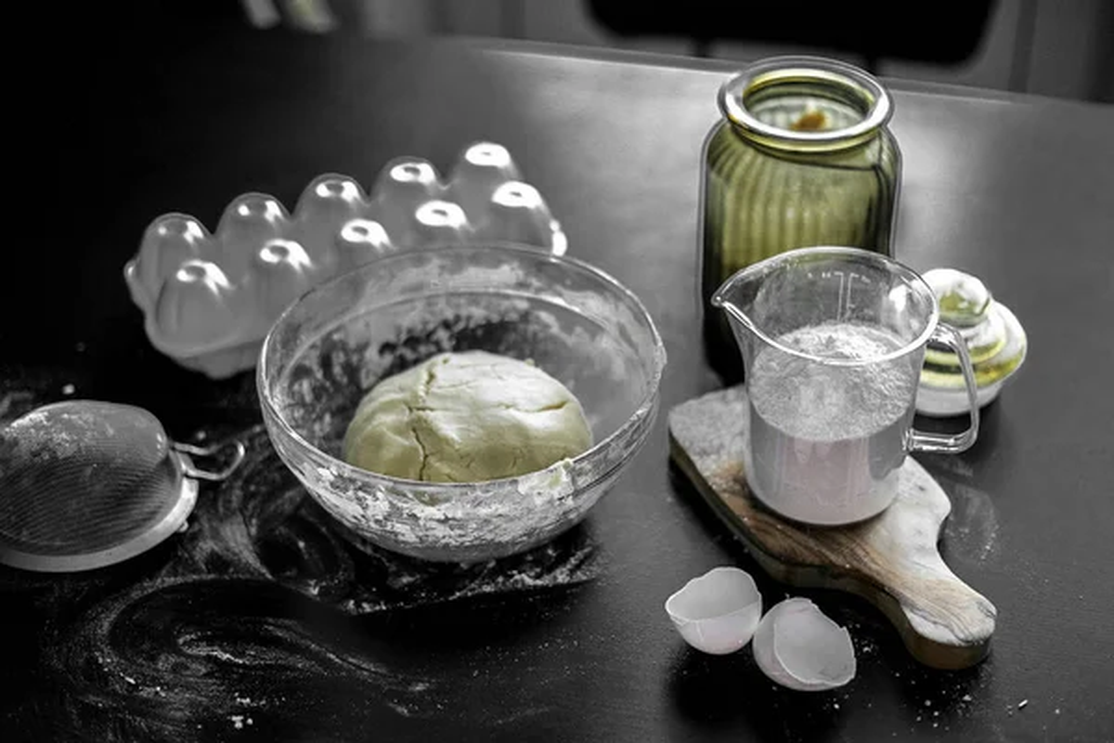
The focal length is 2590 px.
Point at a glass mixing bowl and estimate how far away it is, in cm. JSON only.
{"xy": [461, 320], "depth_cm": 141.4}
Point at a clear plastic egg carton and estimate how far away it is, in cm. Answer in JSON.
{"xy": [314, 249], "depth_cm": 142.5}
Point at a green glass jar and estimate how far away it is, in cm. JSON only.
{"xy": [793, 173], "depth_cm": 133.8}
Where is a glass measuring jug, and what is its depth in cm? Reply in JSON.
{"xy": [834, 378], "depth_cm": 124.6}
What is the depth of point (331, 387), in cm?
138.6
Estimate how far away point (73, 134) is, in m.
1.592
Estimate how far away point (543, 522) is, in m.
1.266
